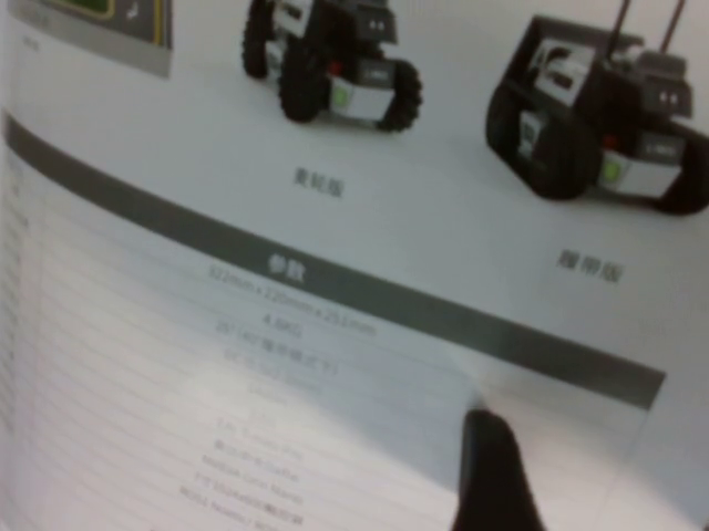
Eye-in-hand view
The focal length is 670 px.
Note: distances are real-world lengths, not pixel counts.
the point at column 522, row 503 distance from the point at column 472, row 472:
0.4 inches
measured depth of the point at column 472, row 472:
3.7 inches
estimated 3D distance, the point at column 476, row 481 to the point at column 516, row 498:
0.2 inches
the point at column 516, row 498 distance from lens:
3.4 inches
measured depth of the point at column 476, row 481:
3.6 inches
